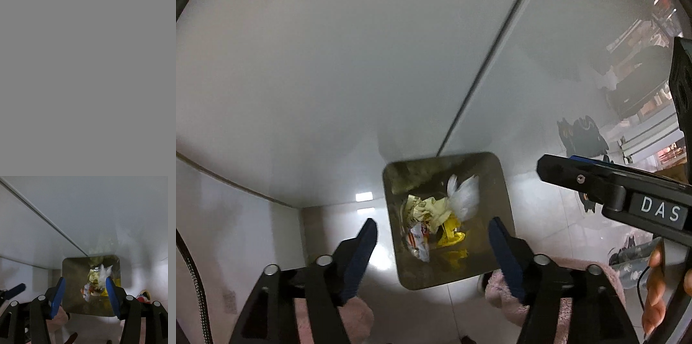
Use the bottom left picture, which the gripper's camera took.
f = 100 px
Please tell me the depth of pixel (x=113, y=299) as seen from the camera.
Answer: about 8.5 centimetres
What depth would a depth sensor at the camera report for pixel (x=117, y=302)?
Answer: about 7.3 centimetres
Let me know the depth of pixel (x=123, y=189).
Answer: about 7.1 centimetres
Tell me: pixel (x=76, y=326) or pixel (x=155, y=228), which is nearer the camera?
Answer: pixel (x=155, y=228)
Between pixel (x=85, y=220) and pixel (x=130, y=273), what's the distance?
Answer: about 53.9 centimetres
